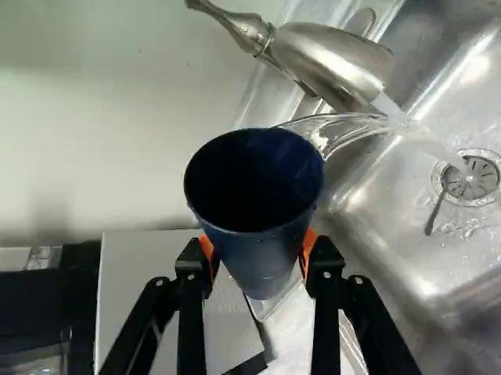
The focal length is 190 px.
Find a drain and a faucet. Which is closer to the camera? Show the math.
Drain: pixel (470, 191), depth ≈ 35.1 cm
Faucet: pixel (337, 64), depth ≈ 13.6 cm
Depths: 13.6 < 35.1
Closer: faucet
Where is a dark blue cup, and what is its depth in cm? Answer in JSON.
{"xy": [254, 180], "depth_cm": 16.2}
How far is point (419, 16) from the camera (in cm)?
29.4
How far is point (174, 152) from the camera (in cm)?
45.1
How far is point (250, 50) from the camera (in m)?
0.27
